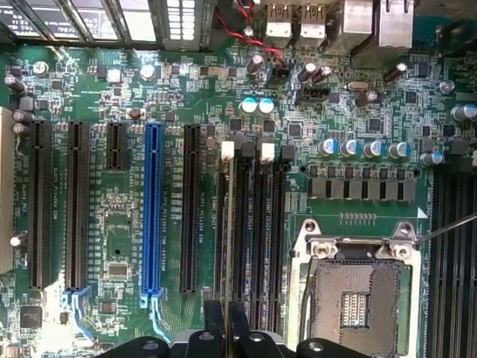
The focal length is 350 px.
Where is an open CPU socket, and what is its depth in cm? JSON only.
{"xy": [360, 298], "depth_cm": 19.4}
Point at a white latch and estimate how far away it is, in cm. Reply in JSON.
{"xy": [226, 150], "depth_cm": 17.4}
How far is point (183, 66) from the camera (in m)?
0.189
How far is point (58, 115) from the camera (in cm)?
18.8
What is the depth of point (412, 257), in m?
0.194
